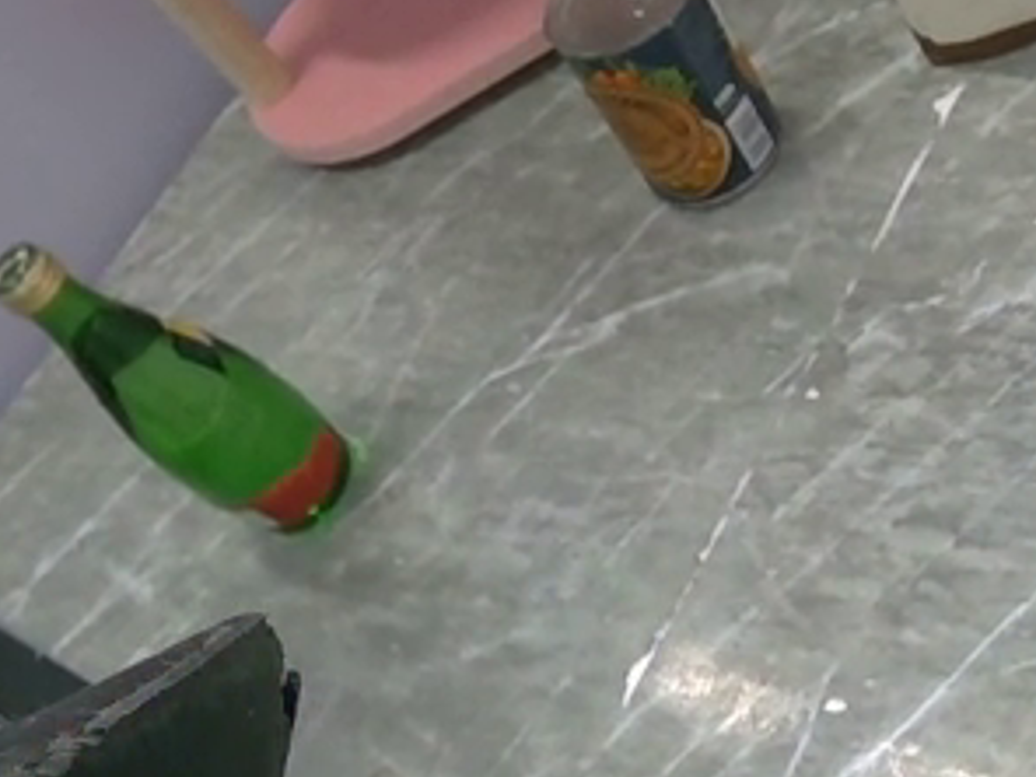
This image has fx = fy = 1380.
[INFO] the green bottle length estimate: 187 mm
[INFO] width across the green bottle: 56 mm
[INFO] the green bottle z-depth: 600 mm
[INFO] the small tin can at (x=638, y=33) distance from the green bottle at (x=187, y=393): 251 mm
